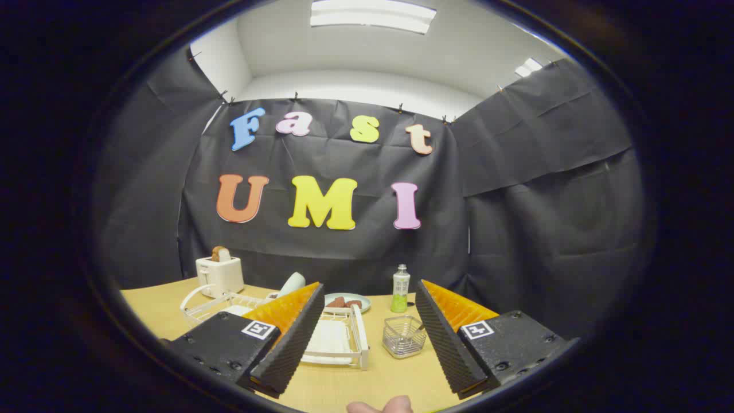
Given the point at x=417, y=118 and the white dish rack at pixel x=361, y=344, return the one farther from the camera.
the point at x=417, y=118

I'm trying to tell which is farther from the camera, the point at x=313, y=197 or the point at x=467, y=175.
the point at x=467, y=175

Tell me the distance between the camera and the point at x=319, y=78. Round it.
1.43 meters

